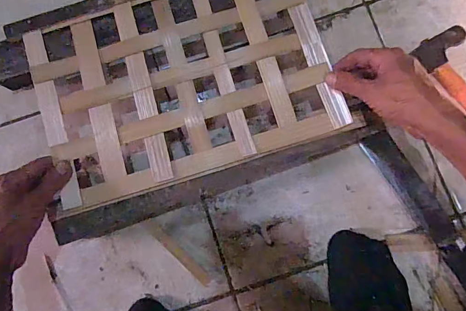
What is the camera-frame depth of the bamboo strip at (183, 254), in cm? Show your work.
Opposite edges: (153, 227), (209, 283)
Actual size across the view ≈ 10.3 cm
Size in pixels = √((209 − 153)² + (283 − 227)²) = 79 px
Focal length ≈ 370 px
Distance = focal length × actual size ÷ size in pixels = 370 × 10.3 ÷ 79 = 48.2 cm
